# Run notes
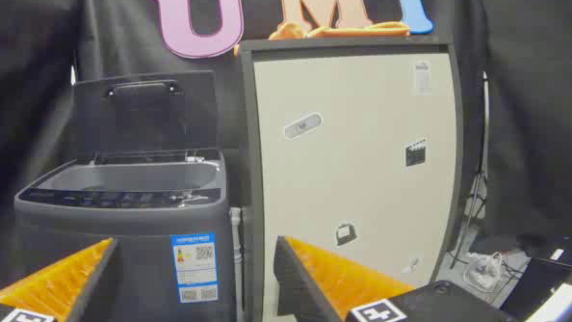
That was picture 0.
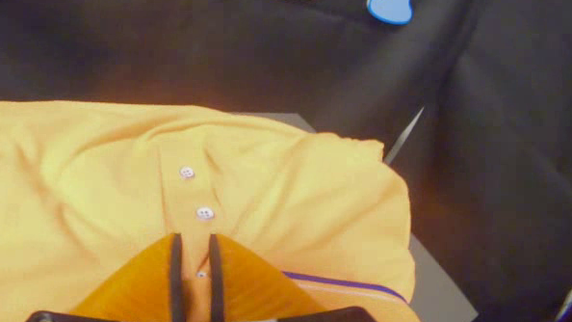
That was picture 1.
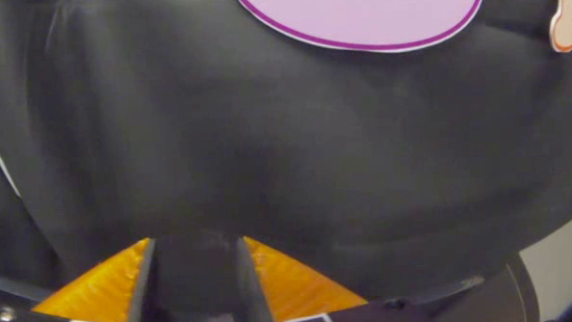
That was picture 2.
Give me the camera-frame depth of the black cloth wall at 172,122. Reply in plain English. 30.4cm from the camera.
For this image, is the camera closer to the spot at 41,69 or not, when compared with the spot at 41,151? Yes
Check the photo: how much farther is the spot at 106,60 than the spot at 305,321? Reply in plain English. Just about 17.1cm.
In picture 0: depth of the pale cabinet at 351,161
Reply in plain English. Close to 45.7cm.
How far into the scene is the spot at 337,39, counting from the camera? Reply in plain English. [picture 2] 27.4cm, roughly.
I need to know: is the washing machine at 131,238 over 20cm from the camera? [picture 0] Yes
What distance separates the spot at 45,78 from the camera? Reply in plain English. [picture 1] About 35.1cm from the camera.
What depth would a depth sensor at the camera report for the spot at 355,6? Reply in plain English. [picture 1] About 49.6cm from the camera.
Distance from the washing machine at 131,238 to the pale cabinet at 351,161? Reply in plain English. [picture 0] About 33.8cm, straight-line.
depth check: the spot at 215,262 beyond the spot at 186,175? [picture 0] No
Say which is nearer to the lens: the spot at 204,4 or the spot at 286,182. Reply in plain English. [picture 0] the spot at 286,182
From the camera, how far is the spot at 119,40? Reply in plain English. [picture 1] 36.4cm.
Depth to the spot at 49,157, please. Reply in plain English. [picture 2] Approximately 25.3cm.
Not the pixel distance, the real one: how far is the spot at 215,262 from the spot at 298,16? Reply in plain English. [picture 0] Somewhere around 79.0cm.
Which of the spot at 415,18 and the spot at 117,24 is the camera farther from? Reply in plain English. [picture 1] It would be the spot at 415,18.
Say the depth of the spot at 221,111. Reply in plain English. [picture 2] 30.7cm or so.
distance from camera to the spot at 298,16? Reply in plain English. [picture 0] Depth: 85.4cm.
